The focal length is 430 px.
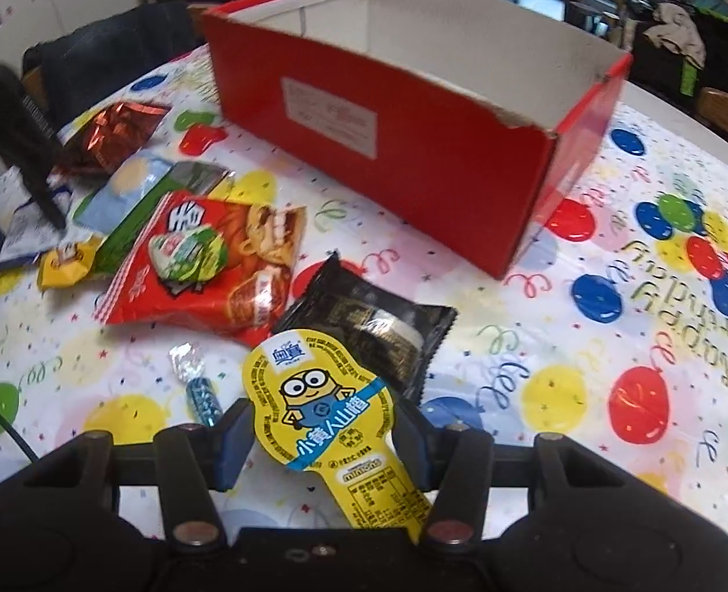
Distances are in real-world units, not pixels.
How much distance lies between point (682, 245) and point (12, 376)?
500 mm

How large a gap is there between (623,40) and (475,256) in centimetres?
189.4

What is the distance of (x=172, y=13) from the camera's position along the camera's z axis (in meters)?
0.547

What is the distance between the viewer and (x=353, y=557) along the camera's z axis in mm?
52

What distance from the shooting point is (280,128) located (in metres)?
0.305

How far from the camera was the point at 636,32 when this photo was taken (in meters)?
1.268

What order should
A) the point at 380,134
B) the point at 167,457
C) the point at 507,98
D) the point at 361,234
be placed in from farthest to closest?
the point at 507,98, the point at 361,234, the point at 380,134, the point at 167,457

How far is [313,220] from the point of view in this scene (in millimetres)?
278

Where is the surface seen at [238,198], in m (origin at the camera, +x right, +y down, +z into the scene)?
(-0.087, -0.069, 0.291)

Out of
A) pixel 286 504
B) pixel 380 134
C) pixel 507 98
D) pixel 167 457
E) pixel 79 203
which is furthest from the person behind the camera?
pixel 507 98

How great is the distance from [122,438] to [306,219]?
17.5 cm

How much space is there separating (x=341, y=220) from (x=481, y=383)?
136mm

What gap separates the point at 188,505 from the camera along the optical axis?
6.0 centimetres

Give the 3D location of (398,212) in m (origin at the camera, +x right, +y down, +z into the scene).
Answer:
(0.023, -0.054, 0.278)

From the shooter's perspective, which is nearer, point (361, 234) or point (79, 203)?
point (361, 234)

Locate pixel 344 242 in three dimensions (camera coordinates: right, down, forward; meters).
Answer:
(-0.012, -0.033, 0.267)

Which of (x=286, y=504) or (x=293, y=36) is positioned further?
(x=293, y=36)

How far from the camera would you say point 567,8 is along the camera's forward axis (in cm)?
287.8

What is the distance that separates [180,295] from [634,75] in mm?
1994

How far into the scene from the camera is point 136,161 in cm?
29.2

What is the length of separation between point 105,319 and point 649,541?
24.6 centimetres

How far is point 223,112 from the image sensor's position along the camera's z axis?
34.8 cm

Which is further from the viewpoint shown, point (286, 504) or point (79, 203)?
point (79, 203)
